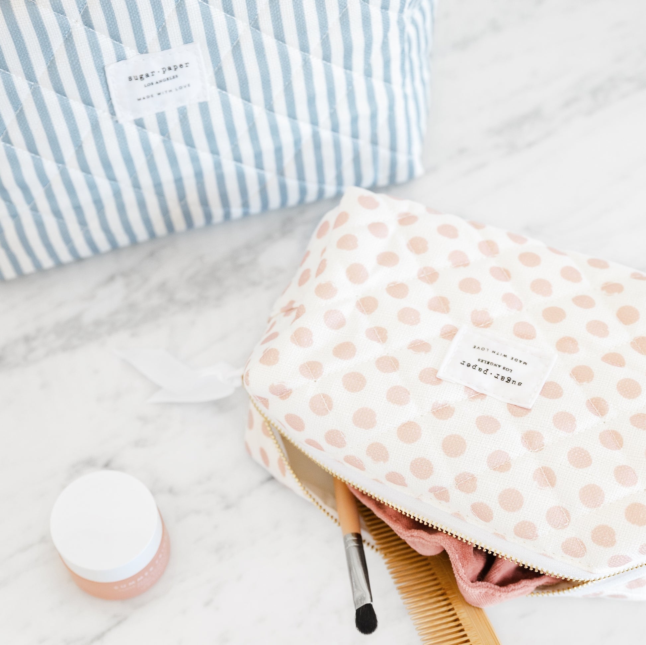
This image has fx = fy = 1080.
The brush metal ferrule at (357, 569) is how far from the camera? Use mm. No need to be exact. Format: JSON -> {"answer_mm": 576}
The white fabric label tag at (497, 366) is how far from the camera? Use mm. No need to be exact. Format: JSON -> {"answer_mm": 563}
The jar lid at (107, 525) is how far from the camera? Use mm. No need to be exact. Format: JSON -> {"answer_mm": 574}
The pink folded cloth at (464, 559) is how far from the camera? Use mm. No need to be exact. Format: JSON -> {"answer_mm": 572}
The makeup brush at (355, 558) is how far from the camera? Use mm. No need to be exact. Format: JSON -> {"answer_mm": 580}
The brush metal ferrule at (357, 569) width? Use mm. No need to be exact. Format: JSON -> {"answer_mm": 11}
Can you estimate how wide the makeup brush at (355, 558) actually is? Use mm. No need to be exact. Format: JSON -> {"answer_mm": 11}
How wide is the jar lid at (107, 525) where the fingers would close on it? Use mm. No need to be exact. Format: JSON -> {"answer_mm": 59}
